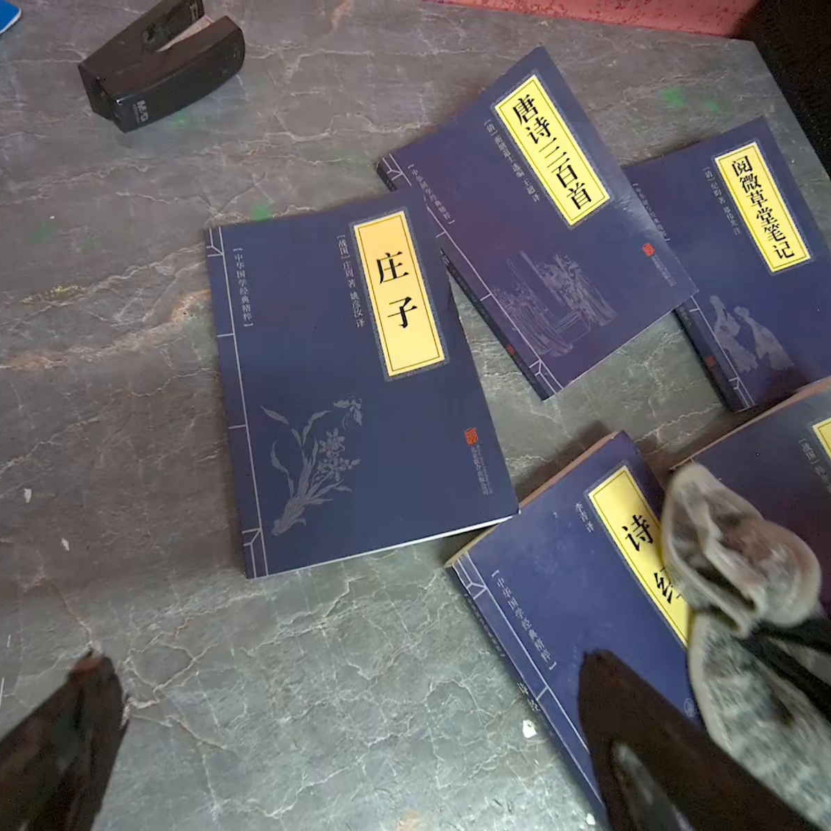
Pushing it toward the image centre, which direction does the black stapler go: right or left?
right

In a left-to-right scan of the image, is the black stapler met before or after the midpoint?
before

